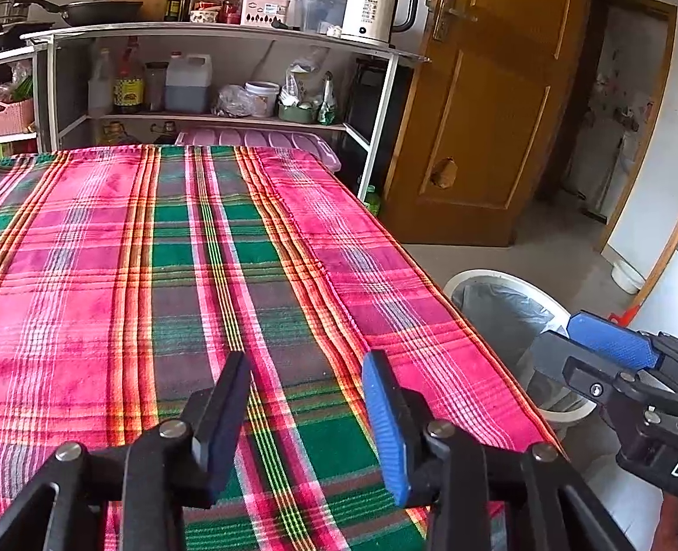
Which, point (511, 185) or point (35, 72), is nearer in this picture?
point (35, 72)

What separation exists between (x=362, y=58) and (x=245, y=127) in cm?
55.0

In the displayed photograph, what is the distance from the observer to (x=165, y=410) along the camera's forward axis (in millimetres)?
175

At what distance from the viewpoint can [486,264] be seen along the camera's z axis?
1500 millimetres

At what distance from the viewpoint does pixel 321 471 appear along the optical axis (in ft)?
0.556

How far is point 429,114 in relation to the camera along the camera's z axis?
1122mm

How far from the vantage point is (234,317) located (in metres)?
0.245

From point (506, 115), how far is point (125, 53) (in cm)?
141.2

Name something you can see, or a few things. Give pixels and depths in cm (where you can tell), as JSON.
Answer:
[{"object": "wooden door", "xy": [502, 59], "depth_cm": 104.5}, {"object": "plaid tablecloth", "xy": [106, 275], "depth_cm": 24.5}, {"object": "kitchen shelf", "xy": [217, 33]}, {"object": "white kettle", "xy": [374, 10], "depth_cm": 79.2}]

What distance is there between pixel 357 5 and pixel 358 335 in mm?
967

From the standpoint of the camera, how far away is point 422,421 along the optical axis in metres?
0.083

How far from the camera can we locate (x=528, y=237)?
1893 mm

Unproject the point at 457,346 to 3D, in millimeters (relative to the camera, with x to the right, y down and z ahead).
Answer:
(95, 56, 273)

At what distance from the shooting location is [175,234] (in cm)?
31.0

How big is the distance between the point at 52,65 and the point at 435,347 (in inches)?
43.59

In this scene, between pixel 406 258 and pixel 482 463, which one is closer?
pixel 482 463

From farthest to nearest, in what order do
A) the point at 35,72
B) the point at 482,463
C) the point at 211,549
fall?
the point at 35,72 → the point at 211,549 → the point at 482,463

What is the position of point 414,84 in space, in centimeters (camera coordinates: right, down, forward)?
(26.0, -62.3, 104.4)
